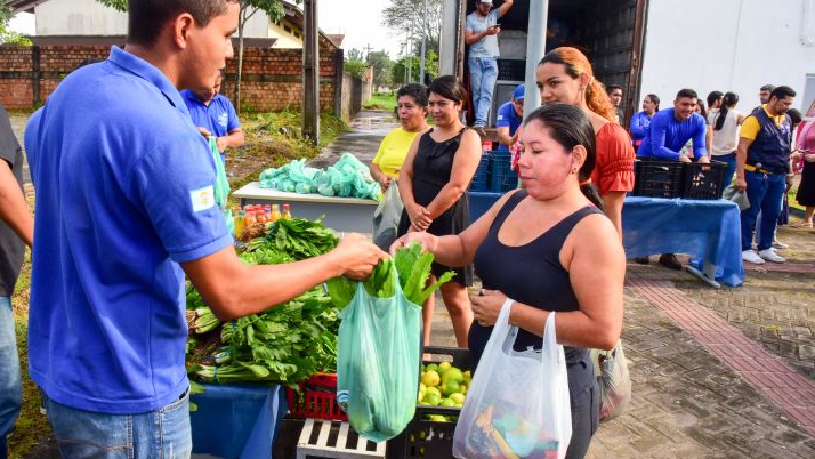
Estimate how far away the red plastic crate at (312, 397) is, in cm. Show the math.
Edges: (285, 389), (345, 421)
Actual size: about 30.1 cm
Apparent size = sqrt((345 - 285)^2 + (421 - 389)^2) = 68 px
Focal length: about 600 px
Depth = focal length * actual size / apparent size = 600 * 30.1 / 68 = 265.6 cm
